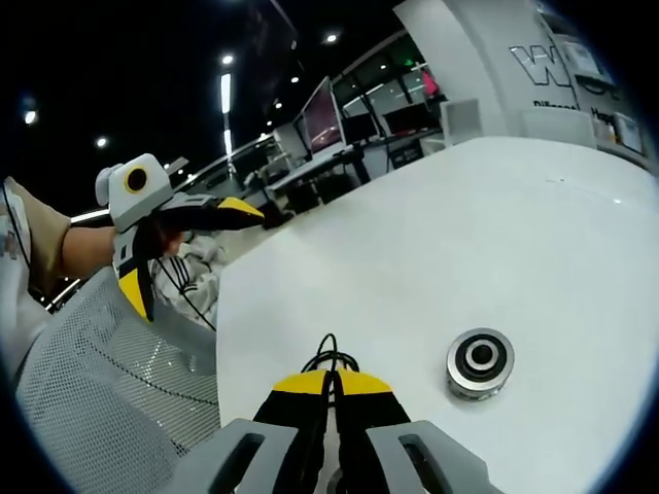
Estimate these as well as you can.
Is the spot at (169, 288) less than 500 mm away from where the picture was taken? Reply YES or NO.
NO
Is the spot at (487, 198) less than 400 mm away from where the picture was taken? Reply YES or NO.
YES
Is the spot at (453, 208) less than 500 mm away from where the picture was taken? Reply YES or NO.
YES
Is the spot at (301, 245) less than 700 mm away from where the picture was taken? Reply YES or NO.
YES
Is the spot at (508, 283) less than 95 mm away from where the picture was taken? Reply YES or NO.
NO
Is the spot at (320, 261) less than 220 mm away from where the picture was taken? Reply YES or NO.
NO
